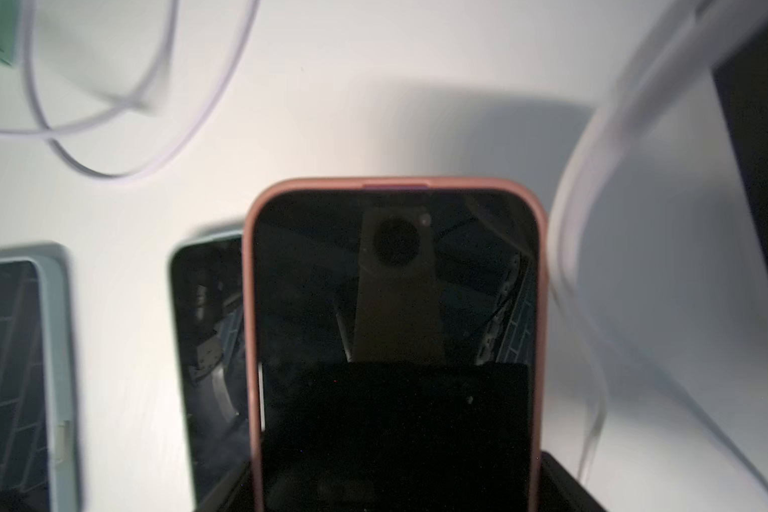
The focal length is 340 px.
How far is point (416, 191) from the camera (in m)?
0.079
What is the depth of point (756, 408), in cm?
11.8
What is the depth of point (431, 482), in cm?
8.1
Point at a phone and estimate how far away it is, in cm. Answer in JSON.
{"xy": [413, 498], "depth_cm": 8.2}
